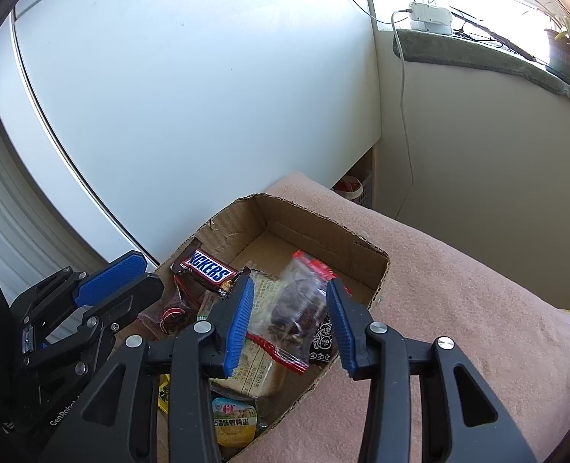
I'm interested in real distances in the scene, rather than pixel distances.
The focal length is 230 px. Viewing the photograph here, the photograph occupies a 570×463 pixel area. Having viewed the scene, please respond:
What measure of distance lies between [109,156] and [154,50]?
117 millimetres

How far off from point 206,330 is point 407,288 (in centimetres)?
19.0

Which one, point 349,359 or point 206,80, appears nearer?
point 349,359

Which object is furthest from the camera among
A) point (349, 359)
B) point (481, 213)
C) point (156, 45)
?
point (481, 213)

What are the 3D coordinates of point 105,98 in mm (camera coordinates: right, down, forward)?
(-170, -123, 143)

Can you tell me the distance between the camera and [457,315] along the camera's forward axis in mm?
160

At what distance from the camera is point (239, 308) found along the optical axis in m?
0.089

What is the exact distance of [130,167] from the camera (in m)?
0.196

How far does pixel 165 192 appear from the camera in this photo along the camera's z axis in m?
0.241

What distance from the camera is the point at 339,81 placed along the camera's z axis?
0.367m

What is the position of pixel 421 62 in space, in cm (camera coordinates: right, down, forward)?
(29.8, -36.7, 34.2)

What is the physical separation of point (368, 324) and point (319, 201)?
0.234 meters

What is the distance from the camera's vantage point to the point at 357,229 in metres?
0.251

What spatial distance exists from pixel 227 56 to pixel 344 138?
315mm

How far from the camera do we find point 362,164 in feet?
2.153

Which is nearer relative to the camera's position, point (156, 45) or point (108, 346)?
point (108, 346)

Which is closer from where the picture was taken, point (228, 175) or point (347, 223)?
point (347, 223)

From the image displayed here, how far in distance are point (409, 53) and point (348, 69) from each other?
16.7cm

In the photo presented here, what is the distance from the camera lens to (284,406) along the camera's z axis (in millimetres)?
151

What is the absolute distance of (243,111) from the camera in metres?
0.268

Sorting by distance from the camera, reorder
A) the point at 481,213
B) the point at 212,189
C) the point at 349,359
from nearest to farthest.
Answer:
the point at 349,359 → the point at 212,189 → the point at 481,213

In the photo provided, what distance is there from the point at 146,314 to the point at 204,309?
67 mm

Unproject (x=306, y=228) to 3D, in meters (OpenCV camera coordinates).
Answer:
(0.021, -0.003, 0.223)
